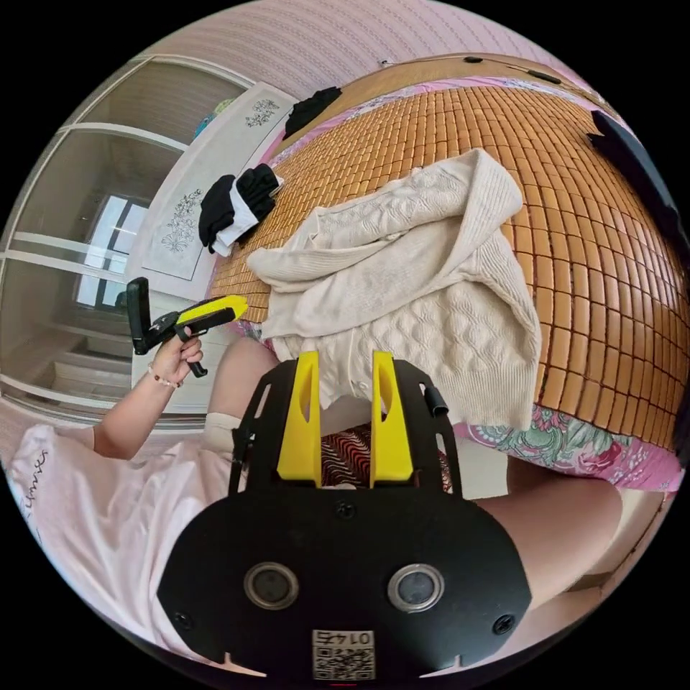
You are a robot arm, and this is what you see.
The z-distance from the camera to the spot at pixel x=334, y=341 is 33.1 centimeters.
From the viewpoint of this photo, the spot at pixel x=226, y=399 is 39.9 centimeters away.
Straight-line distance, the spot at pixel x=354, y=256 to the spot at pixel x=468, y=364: 24.2 centimeters.
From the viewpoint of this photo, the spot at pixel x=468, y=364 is 20.8 centimeters away.
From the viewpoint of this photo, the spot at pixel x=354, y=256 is 31.6 centimeters away.
